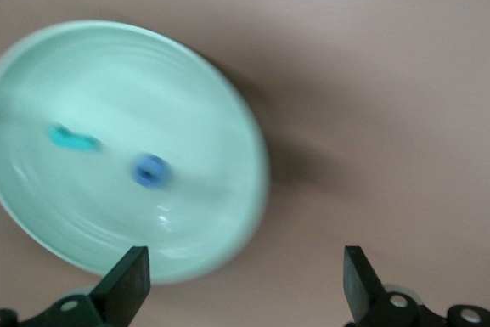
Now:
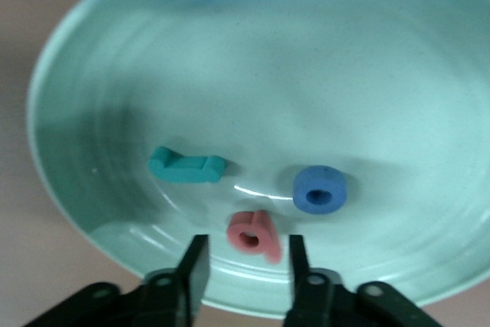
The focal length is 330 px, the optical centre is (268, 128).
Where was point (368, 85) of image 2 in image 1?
[177, 108]
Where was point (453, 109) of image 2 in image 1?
[220, 131]
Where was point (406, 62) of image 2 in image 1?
[195, 100]
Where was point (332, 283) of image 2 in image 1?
on the gripper
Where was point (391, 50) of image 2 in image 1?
[188, 92]
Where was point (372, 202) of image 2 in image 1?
[181, 188]
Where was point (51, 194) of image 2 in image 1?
out of view
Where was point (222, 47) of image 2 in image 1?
[107, 72]
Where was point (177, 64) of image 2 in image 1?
[82, 75]
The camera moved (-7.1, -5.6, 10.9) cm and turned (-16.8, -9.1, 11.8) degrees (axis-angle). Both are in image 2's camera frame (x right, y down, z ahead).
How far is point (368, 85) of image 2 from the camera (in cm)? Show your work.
Same point in image 1: (177, 108)
Lens distortion: small
Without the rotation = (177, 108) rotated by (16.8, 9.1, -11.8) degrees = (216, 24)
Shift in x = 216 - 368 = -152 px
Pixels from centre = 216 - 268 = -52 px
Depth = (focal length × move right - pixels from centre × move ahead) / shift = (330 × (-7.1) - (-52) × 10.9) / (-152) = (-2343 - (-566.8)) / (-152) = -1776.2 / (-152) = 11.7 cm
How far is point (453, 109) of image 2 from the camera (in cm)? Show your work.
Same point in image 1: (220, 131)
Lens distortion: small
Without the rotation = (220, 131) rotated by (16.8, 9.1, -11.8) degrees = (263, 37)
Shift in x = 263 - 453 = -190 px
Pixels from centre = 263 - 268 = -5 px
Depth = (focal length × move right - pixels from centre × move ahead) / shift = (330 × (-7.1) - (-5) × 10.9) / (-190) = (-2343 - (-54.5)) / (-190) = -2288.5 / (-190) = 12.0 cm
